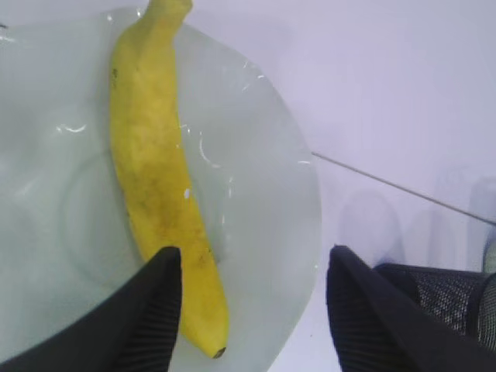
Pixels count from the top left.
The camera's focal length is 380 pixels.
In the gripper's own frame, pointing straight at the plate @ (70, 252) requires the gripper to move down.
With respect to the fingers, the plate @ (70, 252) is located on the left.
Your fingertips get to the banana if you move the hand 0.054 m to the left, 0.005 m up and 0.088 m forward.
